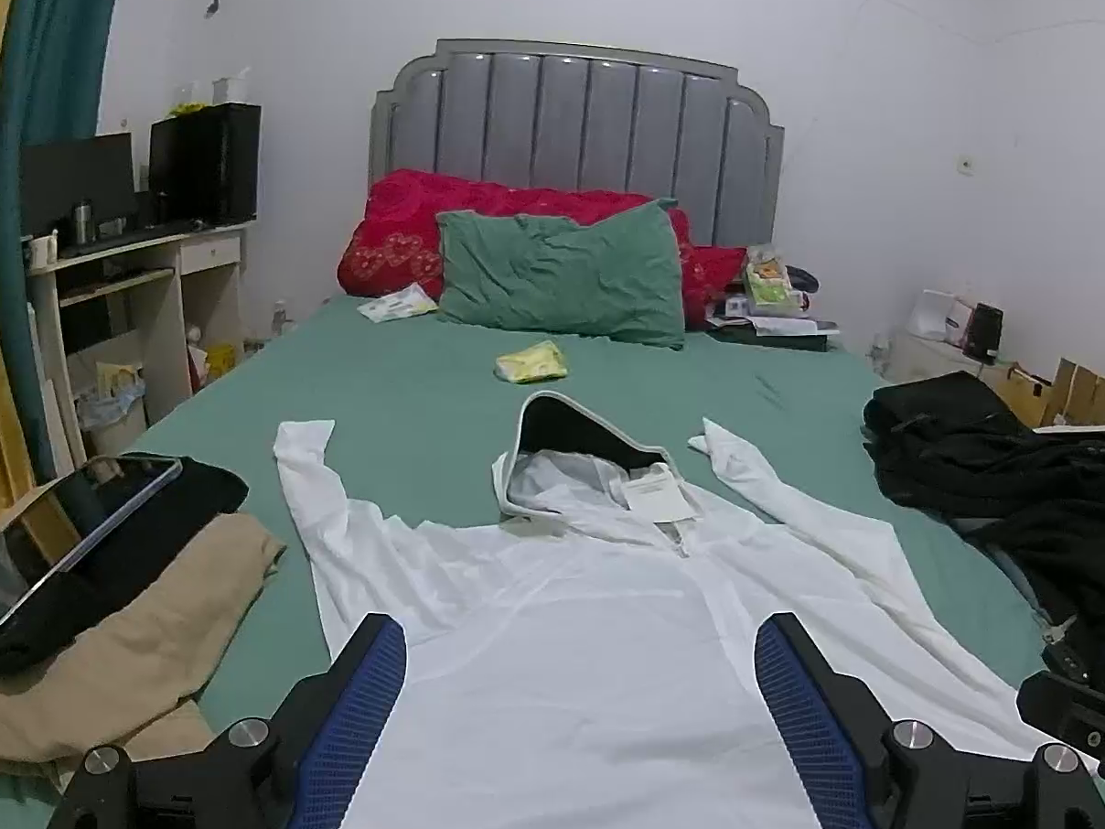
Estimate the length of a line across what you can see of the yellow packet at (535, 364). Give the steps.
True size ≈ 12.0 cm
Edge pixels: (498, 375), (563, 356)
Apparent size = sqrt((563 - 498)^2 + (375 - 356)^2) = 68 px
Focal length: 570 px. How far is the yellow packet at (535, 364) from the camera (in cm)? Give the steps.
Distance from the camera = focal length * true size / apparent size = 570 * 12.0 / 68 = 100.6 cm
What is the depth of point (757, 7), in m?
1.463
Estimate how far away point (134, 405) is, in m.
1.246
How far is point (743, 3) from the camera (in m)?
1.455
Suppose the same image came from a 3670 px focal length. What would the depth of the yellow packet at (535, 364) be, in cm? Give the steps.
Distance from the camera = focal length * true size / apparent size = 3670 * 12.0 / 68 = 647.6 cm
